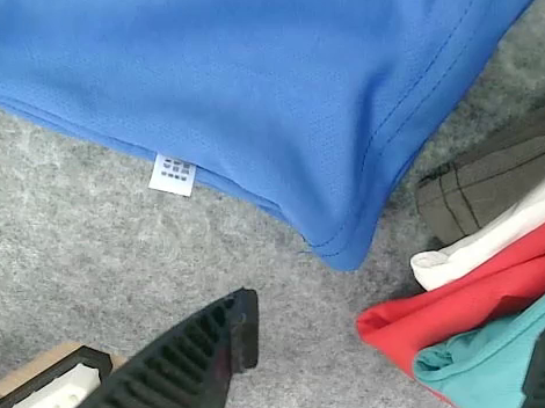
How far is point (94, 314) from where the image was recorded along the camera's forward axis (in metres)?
0.239

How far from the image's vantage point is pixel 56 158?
0.210 meters

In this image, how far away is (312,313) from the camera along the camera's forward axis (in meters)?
0.233

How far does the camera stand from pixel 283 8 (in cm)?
17.2

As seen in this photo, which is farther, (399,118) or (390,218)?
(390,218)

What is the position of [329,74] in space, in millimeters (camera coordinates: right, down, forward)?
(19, -44, 178)

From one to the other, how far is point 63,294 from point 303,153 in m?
0.132

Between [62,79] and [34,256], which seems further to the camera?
[34,256]

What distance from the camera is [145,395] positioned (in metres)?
0.092

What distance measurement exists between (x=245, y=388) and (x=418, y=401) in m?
0.085

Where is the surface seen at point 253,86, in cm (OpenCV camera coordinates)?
(-0.6, -4.0, 17.9)

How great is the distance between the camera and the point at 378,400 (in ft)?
0.830

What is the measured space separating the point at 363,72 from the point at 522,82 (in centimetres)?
6.1

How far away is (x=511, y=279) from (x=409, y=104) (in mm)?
68

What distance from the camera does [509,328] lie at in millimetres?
159

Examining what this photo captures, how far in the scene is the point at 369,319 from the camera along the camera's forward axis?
22.6cm

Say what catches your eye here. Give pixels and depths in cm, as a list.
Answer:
- blue shirt (262, 70): 17.8 cm
